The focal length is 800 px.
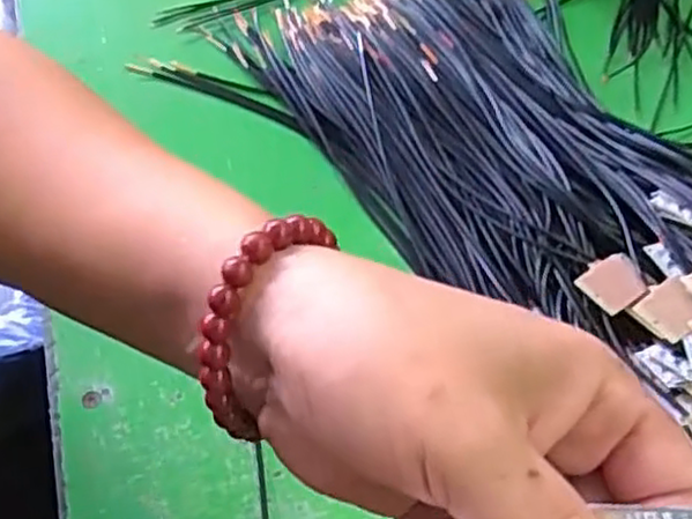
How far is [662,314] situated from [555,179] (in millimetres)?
101

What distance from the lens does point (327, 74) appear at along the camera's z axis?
1.706 feet

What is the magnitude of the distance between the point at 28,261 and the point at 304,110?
289mm

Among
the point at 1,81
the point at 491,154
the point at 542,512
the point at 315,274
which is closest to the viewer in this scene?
the point at 542,512

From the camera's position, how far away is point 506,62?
1.776 feet

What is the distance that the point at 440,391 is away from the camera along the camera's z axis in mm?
171

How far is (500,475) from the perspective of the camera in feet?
0.548

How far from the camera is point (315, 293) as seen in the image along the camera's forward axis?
0.192 metres

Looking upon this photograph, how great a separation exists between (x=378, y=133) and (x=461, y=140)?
0.051 metres

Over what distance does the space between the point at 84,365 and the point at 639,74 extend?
421 millimetres

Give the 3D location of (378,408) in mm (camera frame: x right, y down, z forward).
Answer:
(6, 32, 172)

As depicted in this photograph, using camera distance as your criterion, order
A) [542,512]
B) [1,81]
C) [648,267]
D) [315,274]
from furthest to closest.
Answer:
[648,267], [1,81], [315,274], [542,512]

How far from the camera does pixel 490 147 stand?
49.2 cm

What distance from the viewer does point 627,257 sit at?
442mm

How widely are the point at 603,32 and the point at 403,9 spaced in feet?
0.482

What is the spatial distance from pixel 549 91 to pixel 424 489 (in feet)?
1.307

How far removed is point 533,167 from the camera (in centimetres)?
48.1

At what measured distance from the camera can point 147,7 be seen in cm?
54.2

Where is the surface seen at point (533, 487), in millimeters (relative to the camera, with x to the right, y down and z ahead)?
(37, 46, 168)

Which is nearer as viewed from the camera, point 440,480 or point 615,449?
point 440,480

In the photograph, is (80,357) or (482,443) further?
(80,357)

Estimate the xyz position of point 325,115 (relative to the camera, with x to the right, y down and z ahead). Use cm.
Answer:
(-1.5, -9.2, 50.5)

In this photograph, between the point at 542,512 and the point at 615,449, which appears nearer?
the point at 542,512
